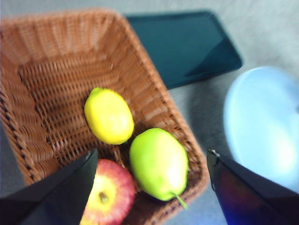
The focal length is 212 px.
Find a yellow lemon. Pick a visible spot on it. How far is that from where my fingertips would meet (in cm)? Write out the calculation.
Where the fingertips would meet: pixel (152, 155), depth ≈ 13.3 cm
Yellow lemon: pixel (108, 115), depth ≈ 25.4 cm
Forward = object depth - fingertip depth = 25.4 - 13.3 = 12.1 cm
Right of the fingertips ≈ -5.3 cm
Down from the fingertips ≈ -2.3 cm
Total distance = sqrt(forward^2 + right^2 + down^2) = sqrt(12.1^2 + (-5.3)^2 + (-2.3)^2) = 13.4 cm
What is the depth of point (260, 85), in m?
0.380
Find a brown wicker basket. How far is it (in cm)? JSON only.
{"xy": [42, 65], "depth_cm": 30.1}
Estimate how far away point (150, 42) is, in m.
0.397
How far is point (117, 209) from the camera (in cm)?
21.1
